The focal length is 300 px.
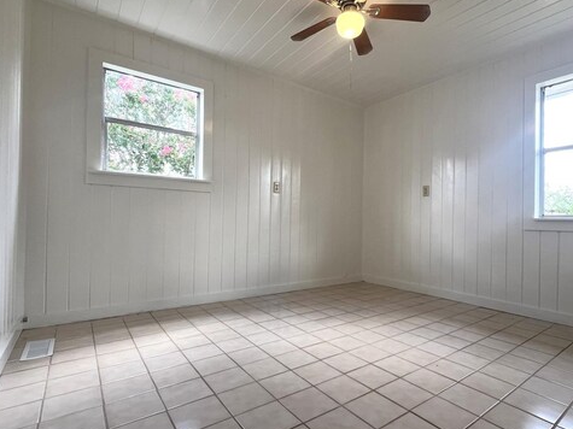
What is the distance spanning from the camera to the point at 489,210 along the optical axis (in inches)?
124

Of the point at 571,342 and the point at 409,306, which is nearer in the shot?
the point at 571,342

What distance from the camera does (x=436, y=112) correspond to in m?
3.76

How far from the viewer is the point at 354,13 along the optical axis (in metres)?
2.21

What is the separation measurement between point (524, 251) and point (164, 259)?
149 inches

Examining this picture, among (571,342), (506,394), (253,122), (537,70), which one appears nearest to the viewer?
(506,394)

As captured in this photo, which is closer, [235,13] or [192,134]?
[235,13]

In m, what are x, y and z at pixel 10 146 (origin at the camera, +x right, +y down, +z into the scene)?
(-1.85, -0.46, 2.33)

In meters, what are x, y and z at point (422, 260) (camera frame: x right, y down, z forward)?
(1.87, 0.63, 3.86)

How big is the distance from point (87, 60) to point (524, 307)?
16.0 ft

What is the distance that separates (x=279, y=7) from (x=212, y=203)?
205cm

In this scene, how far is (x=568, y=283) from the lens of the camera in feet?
8.31

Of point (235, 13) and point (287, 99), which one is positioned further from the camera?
point (287, 99)

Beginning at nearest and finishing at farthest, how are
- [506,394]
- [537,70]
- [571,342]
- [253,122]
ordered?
[506,394], [571,342], [537,70], [253,122]

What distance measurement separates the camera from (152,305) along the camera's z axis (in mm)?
3268

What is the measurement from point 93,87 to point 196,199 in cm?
135

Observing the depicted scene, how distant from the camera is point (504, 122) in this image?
120 inches

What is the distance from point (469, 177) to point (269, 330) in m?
2.83

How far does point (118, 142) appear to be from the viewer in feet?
10.5

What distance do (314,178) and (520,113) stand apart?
257 cm

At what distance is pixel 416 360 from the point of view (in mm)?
1942

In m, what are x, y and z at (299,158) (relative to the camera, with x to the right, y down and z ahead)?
(0.23, -0.78, 4.28)

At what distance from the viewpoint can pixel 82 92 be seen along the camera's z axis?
3036 mm
